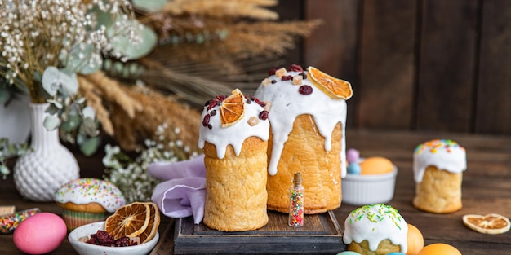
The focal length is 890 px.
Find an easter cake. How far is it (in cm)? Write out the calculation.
Location: (305, 136)
Edge pixels: (299, 66), (308, 213)
Apparent size = √((308 - 299)² + (213 - 66)²) = 147 px
True size ≈ 16.4 cm
Depth = focal length · true size / apparent size = 890 · 16.4 / 147 = 99.3 cm
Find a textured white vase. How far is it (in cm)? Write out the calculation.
Location: (43, 161)
Edge pixels: (42, 201), (45, 103)
Apparent size = √((45 - 42)² + (201 - 103)²) = 98 px
True size ≈ 12.3 cm
Depth = focal length · true size / apparent size = 890 · 12.3 / 98 = 111.7 cm
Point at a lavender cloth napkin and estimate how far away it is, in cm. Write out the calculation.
Location: (180, 187)
Edge pixels: (174, 162), (195, 223)
Apparent size = √((195 - 174)² + (223 - 162)²) = 65 px
True size ≈ 7.5 cm
Depth = focal length · true size / apparent size = 890 · 7.5 / 65 = 102.7 cm
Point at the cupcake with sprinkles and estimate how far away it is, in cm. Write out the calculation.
Location: (438, 176)
Edge pixels: (437, 213), (441, 139)
Apparent size = √((441 - 437)² + (213 - 139)²) = 74 px
True size ≈ 9.1 cm
Depth = focal length · true size / apparent size = 890 · 9.1 / 74 = 109.4 cm
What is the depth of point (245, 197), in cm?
94.0
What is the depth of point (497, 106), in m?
1.536
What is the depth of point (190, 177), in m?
1.063
